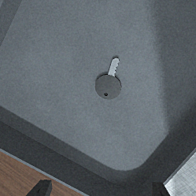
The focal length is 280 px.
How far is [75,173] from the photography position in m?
0.329

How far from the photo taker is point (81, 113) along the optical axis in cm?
31.8

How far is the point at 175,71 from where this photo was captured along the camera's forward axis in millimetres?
281

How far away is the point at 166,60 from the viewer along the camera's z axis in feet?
0.912

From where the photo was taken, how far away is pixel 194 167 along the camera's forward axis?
32.3 centimetres

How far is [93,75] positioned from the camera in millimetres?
298

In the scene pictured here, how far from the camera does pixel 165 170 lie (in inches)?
11.89

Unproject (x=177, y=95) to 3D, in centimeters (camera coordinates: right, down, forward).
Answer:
(8.4, -0.3, 29.0)

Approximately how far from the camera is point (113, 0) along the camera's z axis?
0.266 metres

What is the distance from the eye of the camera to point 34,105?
324 millimetres
